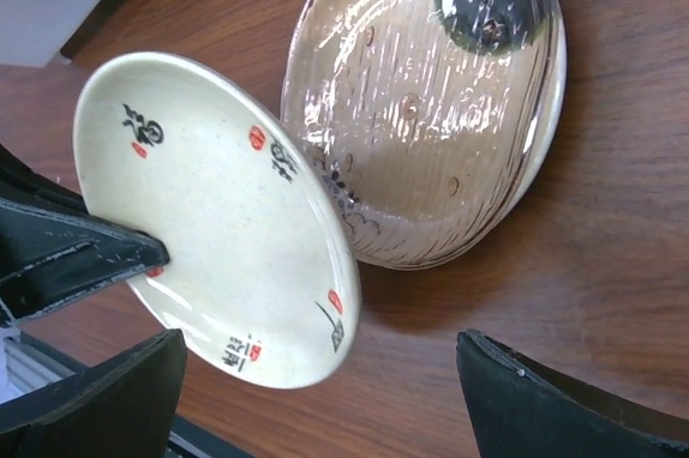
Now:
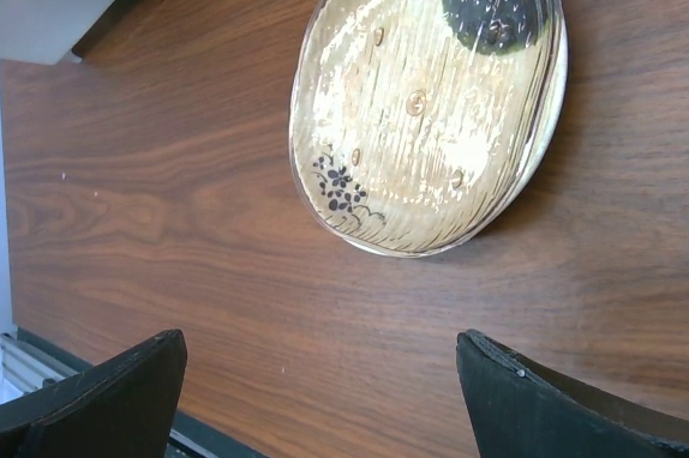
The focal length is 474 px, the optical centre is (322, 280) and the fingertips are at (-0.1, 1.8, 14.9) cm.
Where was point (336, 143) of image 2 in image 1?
[328, 147]
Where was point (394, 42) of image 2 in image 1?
[385, 42]
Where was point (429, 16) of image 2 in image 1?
[420, 14]
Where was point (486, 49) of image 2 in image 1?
[481, 49]
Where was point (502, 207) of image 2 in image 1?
[501, 215]
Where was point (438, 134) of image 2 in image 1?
[433, 139]
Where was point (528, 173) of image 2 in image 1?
[528, 179]
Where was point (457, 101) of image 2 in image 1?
[452, 104]
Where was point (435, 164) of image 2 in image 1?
[429, 170]
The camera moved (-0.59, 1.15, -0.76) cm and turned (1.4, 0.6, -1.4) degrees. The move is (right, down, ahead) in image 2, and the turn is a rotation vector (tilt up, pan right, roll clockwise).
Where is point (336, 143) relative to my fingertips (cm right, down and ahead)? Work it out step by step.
Same point in image 1: (328, 147)
Lens distortion: small
Corrected for the turn = (328, 147) rotated by (-1.4, -0.6, 1.4) degrees = (326, 160)
Disparity in y = 160 - 143 = 17 px
Pixels from centre = 160 - 280 = -120 px
Depth = (focal length × move down - pixels from centre × move ahead) / disparity = (474 × 1.15 - (-120) × (-0.76)) / 17 = (545.1 - 91.2) / 17 = 453.9 / 17 = 26.7 cm
Right of the camera = (x - centre x) × depth / focal length = (336 - 322) × 26.7 / 474 = 0.8 cm
Down from the camera = (y - centre y) × depth / focal length = (143 - 280) × 26.7 / 474 = -7.7 cm
Offset = (right, down, depth) - fingertips = (0.8, -7.7, 26.7) - (-0.1, 1.8, 14.9) = (0.9, -9.5, 11.8) cm
Would closing now pinch that exact spot? no
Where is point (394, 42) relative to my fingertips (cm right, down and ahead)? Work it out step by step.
Same point in image 1: (385, 42)
Lens distortion: small
Corrected for the turn = (385, 42) rotated by (-1.4, -0.6, 1.4) degrees = (385, 58)
Disparity in y = 58 - 42 = 16 px
Pixels from centre = 58 - 280 = -222 px
Depth = (focal length × move down - pixels from centre × move ahead) / disparity = (474 × 1.15 - (-222) × (-0.76)) / 16 = (545.1 - 168.72) / 16 = 376.38 / 16 = 23.5 cm
Right of the camera ≈ 3.6 cm
Down from the camera ≈ -12.0 cm
Offset = (right, down, depth) - fingertips = (3.6, -12.0, 23.5) - (-0.1, 1.8, 14.9) = (3.7, -13.8, 8.6) cm
Would closing now pinch that exact spot? no
